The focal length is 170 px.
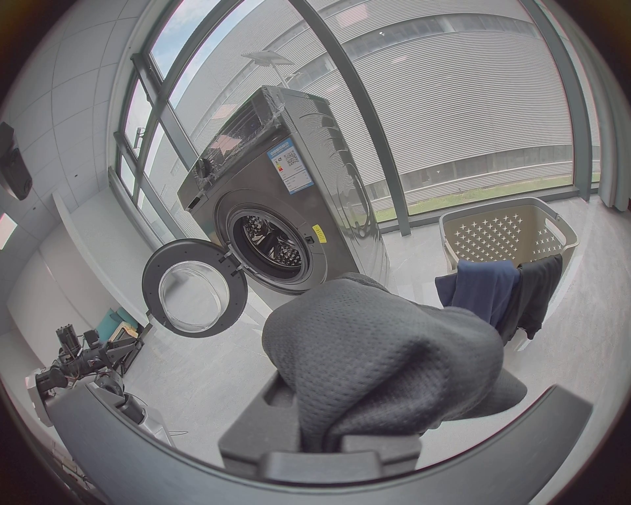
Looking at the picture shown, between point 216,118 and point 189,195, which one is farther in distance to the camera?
point 216,118

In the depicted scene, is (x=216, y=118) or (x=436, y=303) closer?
(x=436, y=303)

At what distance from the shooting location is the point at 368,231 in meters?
0.577

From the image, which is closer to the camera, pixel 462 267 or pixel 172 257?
pixel 462 267

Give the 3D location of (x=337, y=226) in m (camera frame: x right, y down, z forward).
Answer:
(0.050, -0.061, 0.401)

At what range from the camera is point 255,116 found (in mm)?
282

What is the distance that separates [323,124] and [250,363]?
106.9cm

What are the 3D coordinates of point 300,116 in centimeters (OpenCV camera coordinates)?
(-3.4, -30.2, 31.8)

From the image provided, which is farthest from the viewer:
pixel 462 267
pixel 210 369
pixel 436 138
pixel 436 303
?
pixel 210 369

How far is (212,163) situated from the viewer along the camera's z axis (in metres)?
0.396

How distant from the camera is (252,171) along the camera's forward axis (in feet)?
1.252

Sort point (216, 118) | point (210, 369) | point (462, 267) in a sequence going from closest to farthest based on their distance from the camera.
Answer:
point (462, 267) → point (210, 369) → point (216, 118)

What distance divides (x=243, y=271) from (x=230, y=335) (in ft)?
2.092

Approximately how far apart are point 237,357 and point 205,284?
21.41 inches

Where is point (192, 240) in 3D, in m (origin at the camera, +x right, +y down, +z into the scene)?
(-0.478, -0.046, 0.573)

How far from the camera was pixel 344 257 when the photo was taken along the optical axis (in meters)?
0.455

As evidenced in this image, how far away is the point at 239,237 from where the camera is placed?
0.637 m

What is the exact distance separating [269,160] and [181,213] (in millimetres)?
2581

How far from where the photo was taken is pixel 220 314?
67.4cm

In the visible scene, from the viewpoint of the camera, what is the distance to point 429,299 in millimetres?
620

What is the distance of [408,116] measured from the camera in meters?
0.678

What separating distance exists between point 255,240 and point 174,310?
1.548ft

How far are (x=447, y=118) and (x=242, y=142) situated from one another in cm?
100.8
